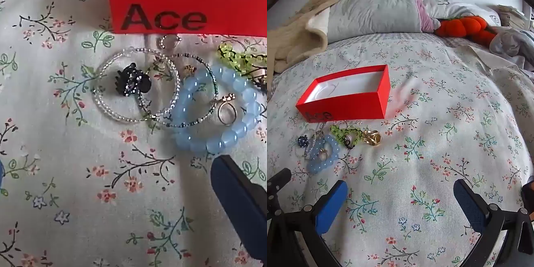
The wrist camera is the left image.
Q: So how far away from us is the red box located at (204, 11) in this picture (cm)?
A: 17.5 cm
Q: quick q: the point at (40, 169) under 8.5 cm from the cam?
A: no
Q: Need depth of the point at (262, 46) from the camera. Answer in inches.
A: 7.6 in
